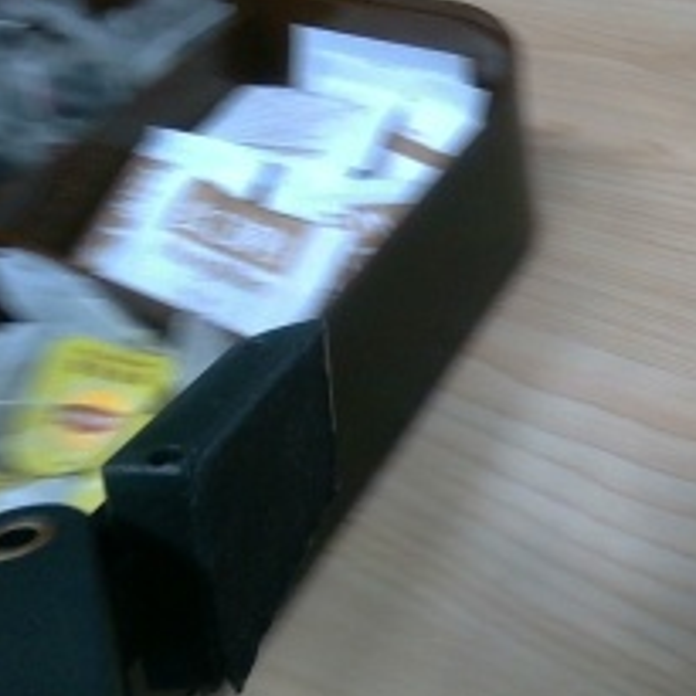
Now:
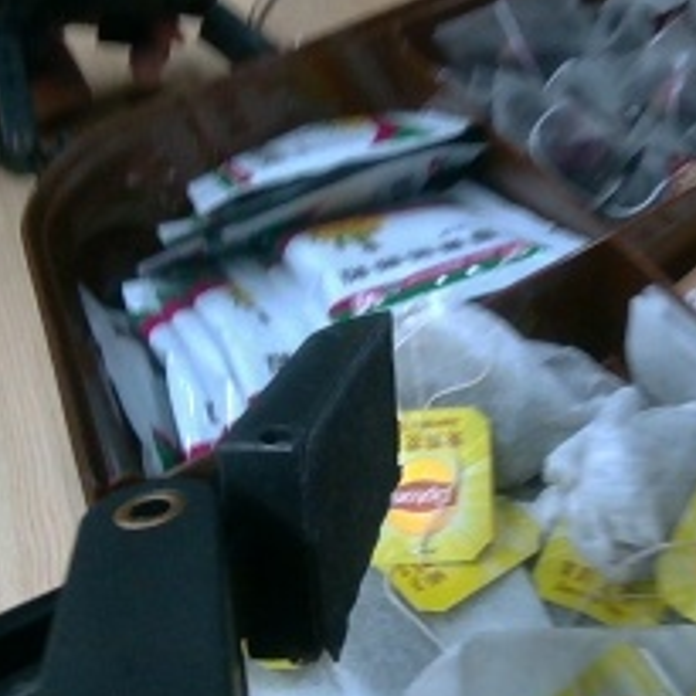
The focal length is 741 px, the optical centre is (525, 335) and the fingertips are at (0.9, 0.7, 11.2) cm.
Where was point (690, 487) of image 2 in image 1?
[21, 377]
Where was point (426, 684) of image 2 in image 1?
out of view
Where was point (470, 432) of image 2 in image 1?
out of view
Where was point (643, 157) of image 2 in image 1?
[25, 158]
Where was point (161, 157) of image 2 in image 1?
out of view
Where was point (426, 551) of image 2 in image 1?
out of view
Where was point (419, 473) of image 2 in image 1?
out of view
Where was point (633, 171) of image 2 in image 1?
[21, 171]
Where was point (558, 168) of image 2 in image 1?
out of view
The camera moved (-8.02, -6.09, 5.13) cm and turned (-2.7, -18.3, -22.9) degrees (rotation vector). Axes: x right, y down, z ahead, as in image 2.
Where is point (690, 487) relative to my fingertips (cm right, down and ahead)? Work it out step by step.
In image 1: (21, 377)
Lens distortion: small
Without the rotation = (21, 377) rotated by (2.7, 18.3, 22.9) degrees = (333, 210)
Parallax in x = 333 − 690 = -357 px
Pixels from centre = 333 − 525 = -192 px
Depth = (focal length × move right − pixels from centre × move ahead) ÷ parallax = (741 × (-8.02) − (-192) × 5.13) ÷ (-357) = (-5942.82 − (-984.96)) ÷ (-357) = -4957.86 ÷ (-357) = 13.9 cm
Right of the camera = (x − centre x) × depth ÷ focal length = (690 − 525) × 13.9 ÷ 741 = 3.1 cm
Down from the camera = (y − centre y) × depth ÷ focal length = (487 − 335) × 13.9 ÷ 741 = 2.9 cm
From the fingertips = (right, down, depth) − fingertips = (3.1, 2.9, 13.9) − (0.9, 0.7, 11.2) = (2.2, 2.2, 2.7) cm
Is that point where the fingertips would close? no
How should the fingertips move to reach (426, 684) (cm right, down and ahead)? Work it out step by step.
In image 1: out of view, so can't triangulate
Estimated depth ≈ 12.7 cm
Right of the camera = (x − centre x) × depth ÷ focal length = (426 − 525) × 12.7 ÷ 741 = -1.7 cm
Down from the camera = (y − centre y) × depth ÷ focal length = (684 − 335) × 12.7 ÷ 741 = 6.0 cm
From the fingertips = (right, down, depth) − fingertips = (-1.7, 6.0, 12.7) − (0.9, 0.7, 11.2) = (-2.6, 5.3, 1.5) cm
Is that point where the fingertips would close? no
